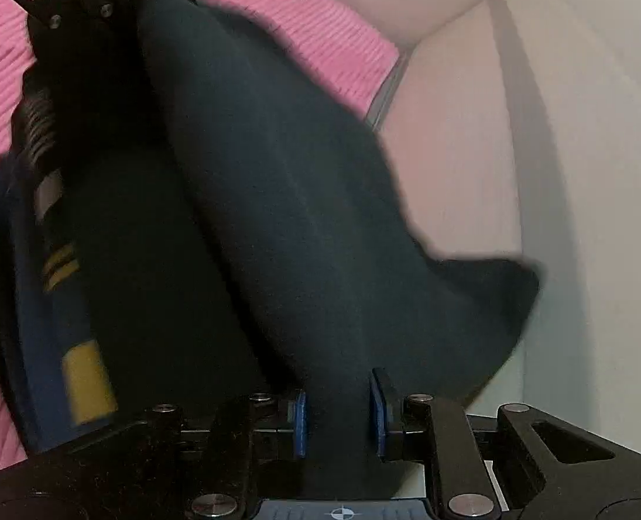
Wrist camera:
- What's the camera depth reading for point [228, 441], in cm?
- roughly 7.6 cm
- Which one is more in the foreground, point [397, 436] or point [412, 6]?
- point [397, 436]
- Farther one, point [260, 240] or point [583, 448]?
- point [260, 240]
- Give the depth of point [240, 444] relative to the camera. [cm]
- roughly 7.5 cm
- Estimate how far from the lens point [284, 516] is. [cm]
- roughly 5.6 cm
